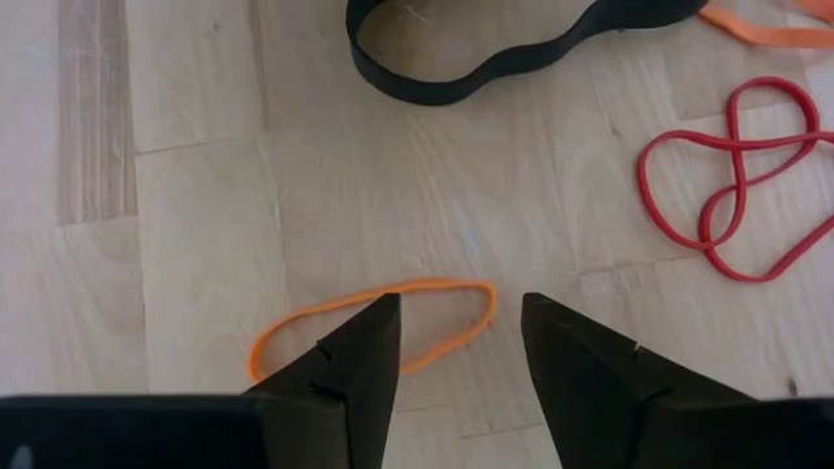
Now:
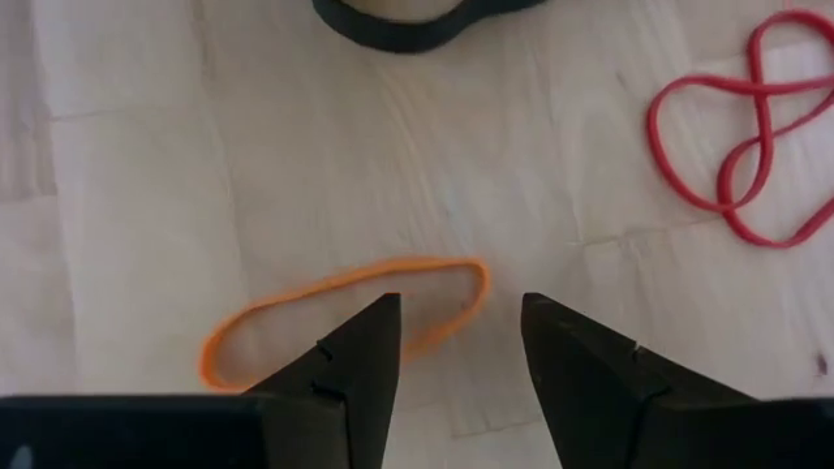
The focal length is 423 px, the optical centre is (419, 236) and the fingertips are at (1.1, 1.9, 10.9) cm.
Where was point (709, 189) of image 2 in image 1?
[691, 229]
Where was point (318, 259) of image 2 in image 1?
[350, 277]
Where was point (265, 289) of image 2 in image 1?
[304, 301]
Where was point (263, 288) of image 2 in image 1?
[302, 300]
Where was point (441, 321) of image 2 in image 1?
[453, 334]
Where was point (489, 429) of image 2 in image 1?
[493, 431]
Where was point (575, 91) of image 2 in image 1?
[576, 142]
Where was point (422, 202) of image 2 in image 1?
[441, 231]
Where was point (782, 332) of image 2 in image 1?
[757, 358]
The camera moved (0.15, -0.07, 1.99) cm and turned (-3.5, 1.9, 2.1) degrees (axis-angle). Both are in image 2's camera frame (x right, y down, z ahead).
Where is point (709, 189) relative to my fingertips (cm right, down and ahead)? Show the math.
Match in image 1: (691, 229)
Lens distortion: small
Corrected for the turn = (691, 229) rotated by (3.5, -1.9, -2.1) degrees = (672, 194)
Parallax in x = 672 − 709 = -37 px
Pixels from centre = 672 − 419 = 253 px
Depth = (focal length × move right − pixels from centre × move ahead) ÷ parallax = (423 × 0.15 − 253 × 1.99) ÷ (-37) = (63.45 − 503.47) ÷ (-37) = -440.02 ÷ (-37) = 11.9 cm
Right of the camera = (x − centre x) × depth ÷ focal length = (709 − 419) × 11.9 ÷ 423 = 8.2 cm
Down from the camera = (y − centre y) × depth ÷ focal length = (189 − 236) × 11.9 ÷ 423 = -1.3 cm
Offset = (right, down, depth) − fingertips = (8.2, -1.3, 11.9) − (1.1, 1.9, 10.9) = (7.1, -3.2, 1.0) cm
If I closed now, would that point be between the fingertips? no
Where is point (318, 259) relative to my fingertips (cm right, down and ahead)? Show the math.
Match in image 1: (350, 277)
Lens distortion: small
Corrected for the turn = (350, 277) rotated by (3.5, -1.9, -2.1) degrees = (337, 254)
Parallax in x = 337 − 318 = 19 px
Pixels from centre = 337 − 419 = -82 px
Depth = (focal length × move right − pixels from centre × move ahead) ÷ parallax = (423 × 0.15 − (-82) × 1.99) ÷ 19 = (63.45 − (-163.18)) ÷ 19 = 226.63 ÷ 19 = 11.9 cm
Right of the camera = (x − centre x) × depth ÷ focal length = (318 − 419) × 11.9 ÷ 423 = -2.8 cm
Down from the camera = (y − centre y) × depth ÷ focal length = (259 − 236) × 11.9 ÷ 423 = 0.6 cm
Offset = (right, down, depth) − fingertips = (-2.8, 0.6, 11.9) − (1.1, 1.9, 10.9) = (-3.9, -1.3, 1.0) cm
If I closed now, would that point be between the fingertips? maybe
